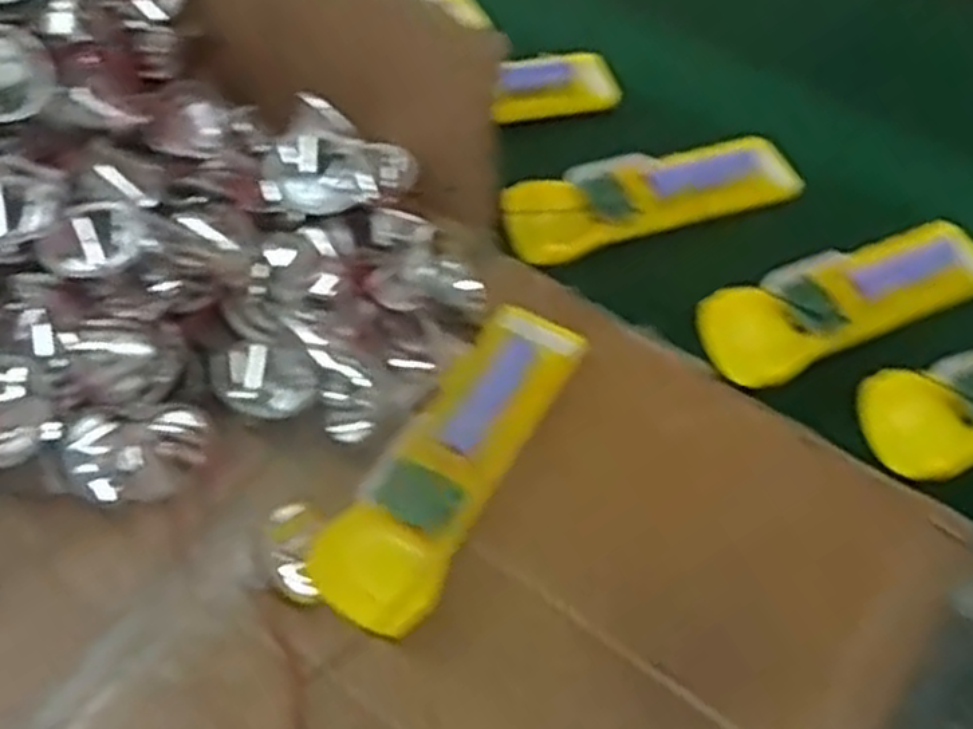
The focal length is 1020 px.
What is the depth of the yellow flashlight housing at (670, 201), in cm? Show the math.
Edges: (506, 235), (787, 158)
Physical size: about 16.5 cm
Apparent size = sqrt((787 - 506)^2 + (235 - 158)^2) = 291 px
Distance = focal length * physical size / apparent size = 1020 * 16.5 / 291 = 57.8 cm
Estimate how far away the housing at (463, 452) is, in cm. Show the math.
Edges: (530, 311), (345, 619)
Physical size: about 16.2 cm
Apparent size = sqrt((530 - 345)^2 + (619 - 311)^2) = 359 px
Distance = focal length * physical size / apparent size = 1020 * 16.2 / 359 = 46.0 cm
